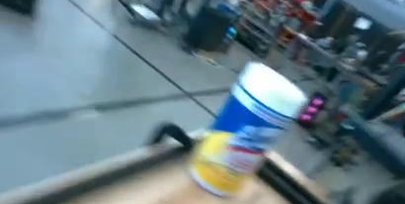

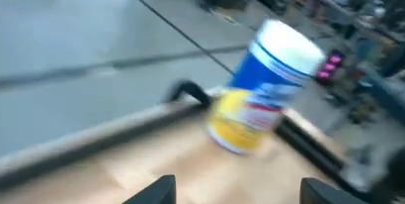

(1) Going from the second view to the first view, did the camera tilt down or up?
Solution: up
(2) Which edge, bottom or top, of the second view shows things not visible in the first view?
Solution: bottom
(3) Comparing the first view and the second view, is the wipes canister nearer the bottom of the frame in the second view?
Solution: no
